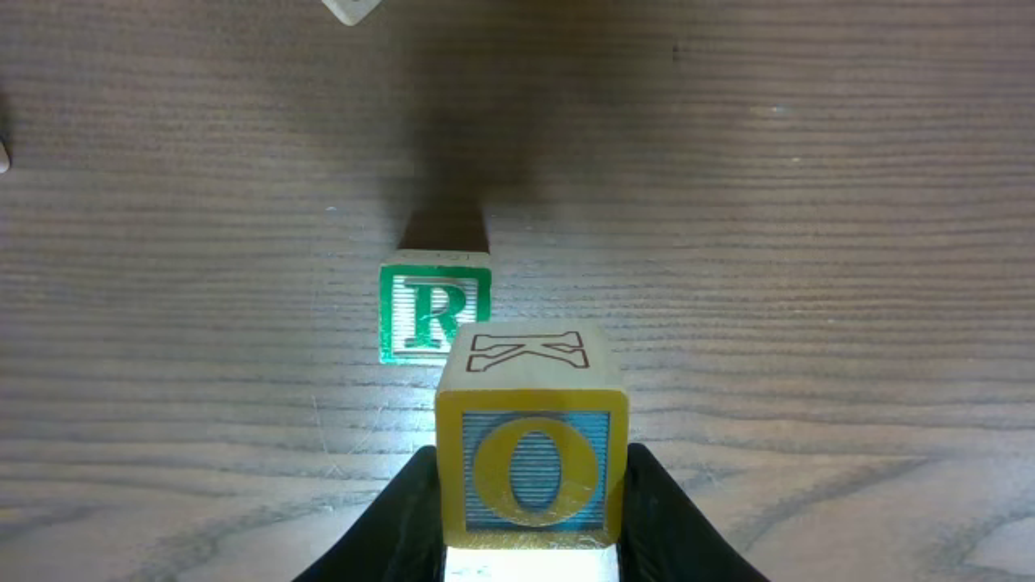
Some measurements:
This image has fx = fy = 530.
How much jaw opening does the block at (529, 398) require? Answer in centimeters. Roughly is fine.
around 3 cm

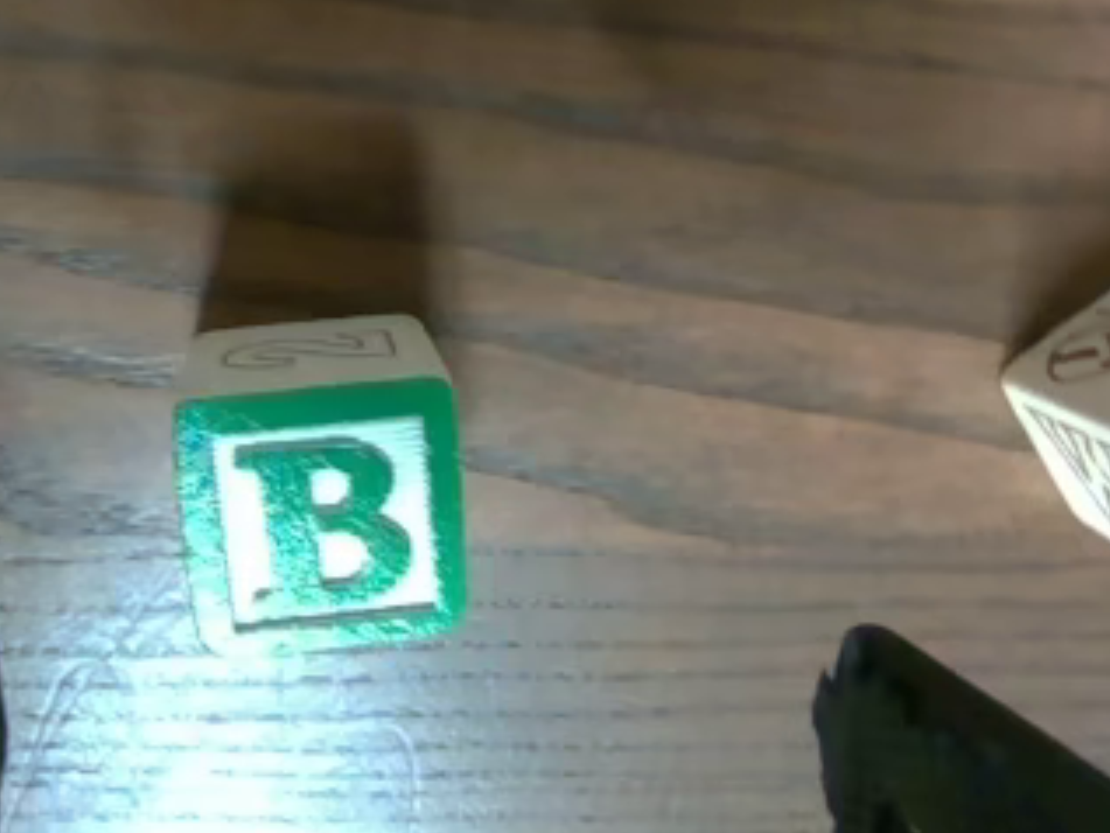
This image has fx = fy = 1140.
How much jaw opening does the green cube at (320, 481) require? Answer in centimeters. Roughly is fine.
around 3 cm

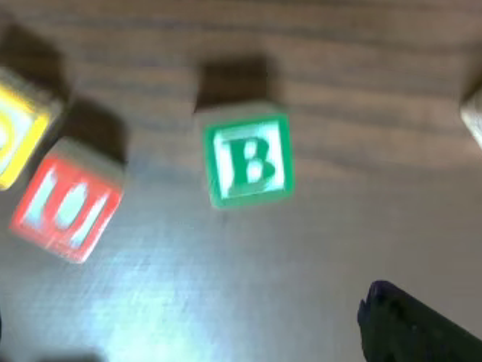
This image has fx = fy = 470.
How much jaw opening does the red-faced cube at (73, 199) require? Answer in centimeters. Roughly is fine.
around 3 cm

